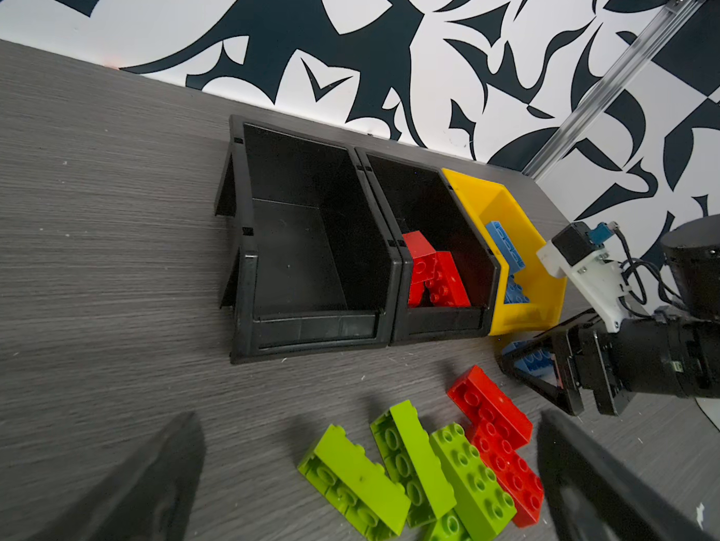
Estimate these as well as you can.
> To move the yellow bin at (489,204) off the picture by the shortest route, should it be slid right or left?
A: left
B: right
B
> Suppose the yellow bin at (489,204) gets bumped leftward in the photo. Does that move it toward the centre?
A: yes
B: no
A
